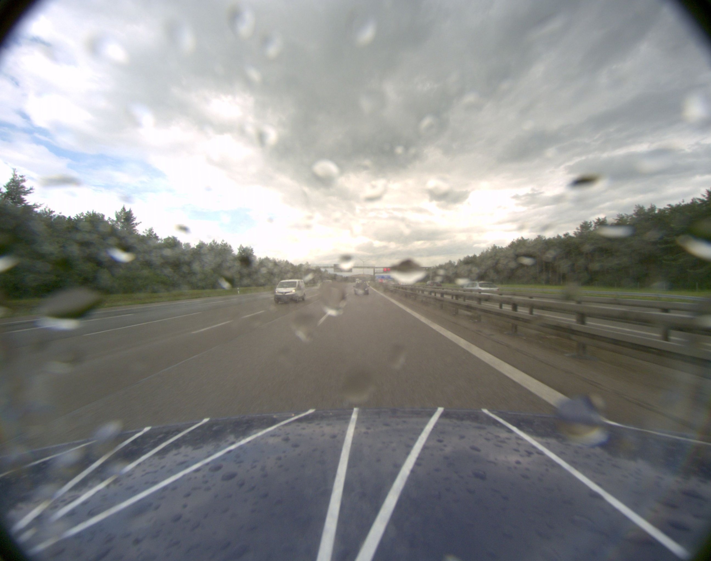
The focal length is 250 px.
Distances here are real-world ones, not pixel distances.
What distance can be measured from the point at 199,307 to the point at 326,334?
1499cm

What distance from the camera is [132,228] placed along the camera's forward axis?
3383 cm

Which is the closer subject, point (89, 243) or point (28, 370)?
point (28, 370)

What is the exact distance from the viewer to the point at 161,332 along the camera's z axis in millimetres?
8951

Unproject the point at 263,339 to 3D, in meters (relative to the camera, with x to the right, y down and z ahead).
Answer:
(-2.76, 1.67, 7.41)

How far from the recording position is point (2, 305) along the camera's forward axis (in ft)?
59.3

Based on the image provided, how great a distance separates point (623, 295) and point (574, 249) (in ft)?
78.8

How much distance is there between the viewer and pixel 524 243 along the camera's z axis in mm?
76505

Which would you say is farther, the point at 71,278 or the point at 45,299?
the point at 71,278

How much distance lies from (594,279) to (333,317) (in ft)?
222

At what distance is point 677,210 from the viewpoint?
132ft

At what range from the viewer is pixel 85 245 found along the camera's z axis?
3320 cm

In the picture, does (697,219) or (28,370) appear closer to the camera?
(28,370)

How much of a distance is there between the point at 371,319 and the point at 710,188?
55726 mm

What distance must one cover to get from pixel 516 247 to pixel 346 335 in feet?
279

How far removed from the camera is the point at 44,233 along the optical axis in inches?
937

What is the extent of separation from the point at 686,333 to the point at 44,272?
3886 cm

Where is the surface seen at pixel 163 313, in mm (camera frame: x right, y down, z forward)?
(-11679, 1837, 15048)

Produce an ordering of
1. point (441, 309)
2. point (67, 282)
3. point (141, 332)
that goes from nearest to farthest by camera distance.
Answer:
point (141, 332) < point (441, 309) < point (67, 282)

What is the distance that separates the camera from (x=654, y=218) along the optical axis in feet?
140

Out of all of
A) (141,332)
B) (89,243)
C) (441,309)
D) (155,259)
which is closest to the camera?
(141,332)

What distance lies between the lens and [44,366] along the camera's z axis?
5442 mm

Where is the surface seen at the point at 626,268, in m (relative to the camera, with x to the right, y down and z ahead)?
(45.96, -2.61, 42.61)
